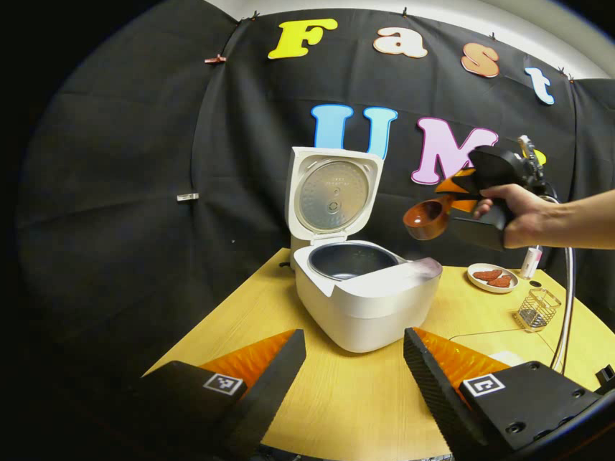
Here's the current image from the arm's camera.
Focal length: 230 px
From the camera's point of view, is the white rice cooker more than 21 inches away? no
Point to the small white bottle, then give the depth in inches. 531,261, 21.6 inches
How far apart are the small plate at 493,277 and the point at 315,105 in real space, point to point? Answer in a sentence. The Euclidean distance from the small plate at 493,277 to the point at 315,105 measures 39.5 inches.
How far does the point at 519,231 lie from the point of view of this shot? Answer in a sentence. The camera's distance to the point at 519,231 comes out to 7.4 inches.
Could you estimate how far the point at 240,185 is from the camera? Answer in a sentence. Seen from the camera, the point at 240,185 lies at a depth of 36.0 inches.
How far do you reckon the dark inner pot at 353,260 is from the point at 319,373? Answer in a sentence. The dark inner pot at 353,260 and the point at 319,373 are 14.3 inches apart.
